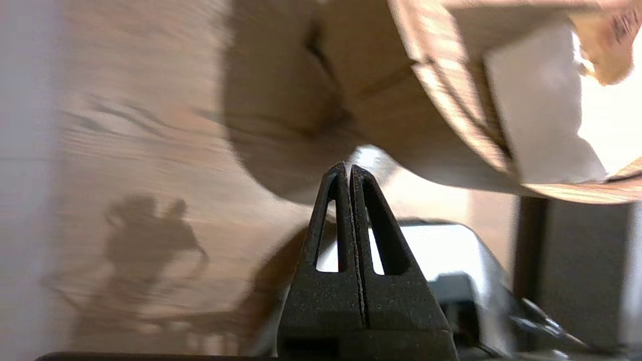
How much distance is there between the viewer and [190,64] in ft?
2.78

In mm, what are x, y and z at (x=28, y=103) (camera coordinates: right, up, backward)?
(-623, 171, -696)

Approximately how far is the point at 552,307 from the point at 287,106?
834 millimetres

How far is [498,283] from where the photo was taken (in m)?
0.69

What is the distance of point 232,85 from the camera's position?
86.8 cm

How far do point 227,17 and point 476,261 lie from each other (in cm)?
85.8

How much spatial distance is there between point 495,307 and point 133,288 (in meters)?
0.84

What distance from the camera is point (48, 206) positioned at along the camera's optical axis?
2.495ft

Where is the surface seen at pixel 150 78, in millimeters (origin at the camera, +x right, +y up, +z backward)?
(-430, 267, -826)

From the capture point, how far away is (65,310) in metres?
0.77

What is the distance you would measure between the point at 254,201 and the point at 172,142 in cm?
25.5

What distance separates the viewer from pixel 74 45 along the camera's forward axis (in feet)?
2.58

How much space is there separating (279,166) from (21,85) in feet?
1.88

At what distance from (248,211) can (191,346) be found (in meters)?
0.37

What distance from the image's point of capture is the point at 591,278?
71.0 cm

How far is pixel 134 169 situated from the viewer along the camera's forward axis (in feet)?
2.66

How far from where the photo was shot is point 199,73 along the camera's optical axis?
85.3 cm

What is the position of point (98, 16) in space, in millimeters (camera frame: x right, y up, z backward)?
(-548, 413, -804)
